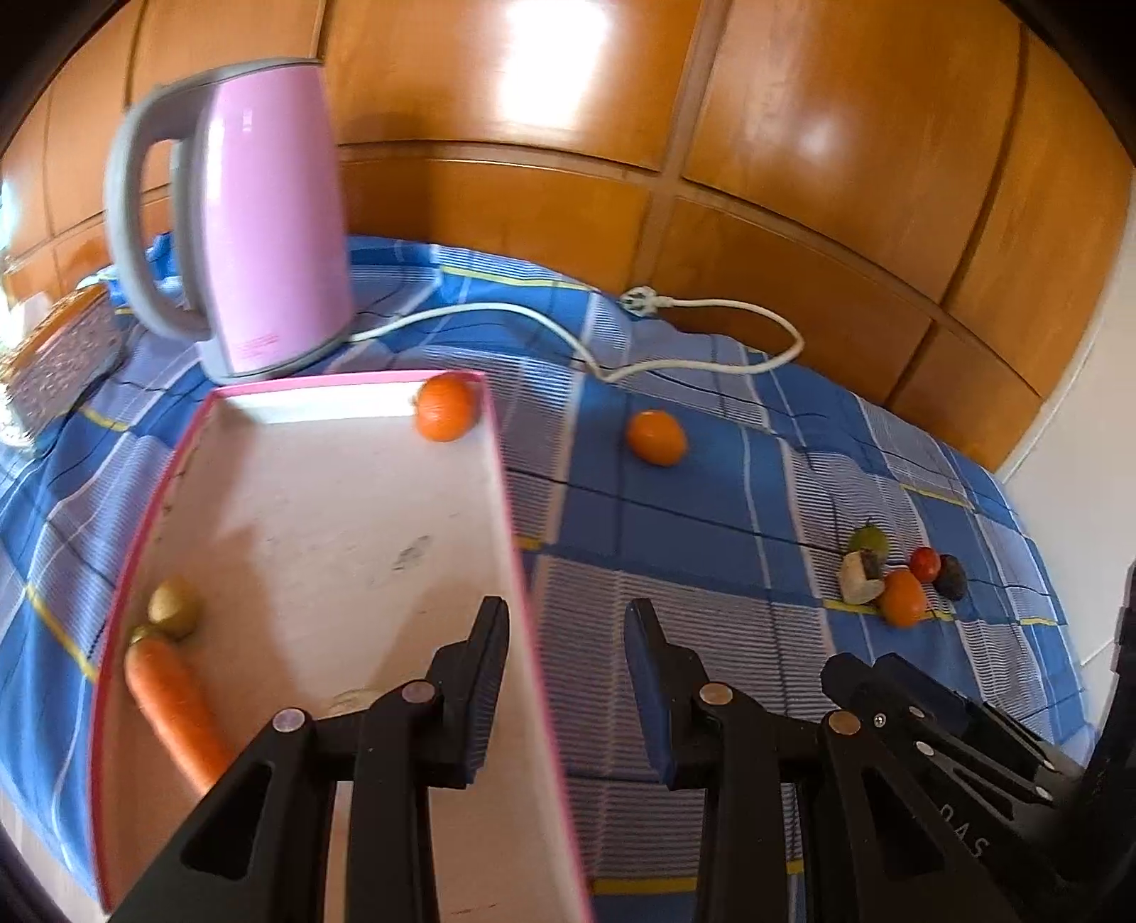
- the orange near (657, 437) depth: 26.8 centimetres.
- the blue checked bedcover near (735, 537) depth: 25.4 centimetres.
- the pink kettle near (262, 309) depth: 22.3 centimetres.
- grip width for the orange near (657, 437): 4.0 centimetres.
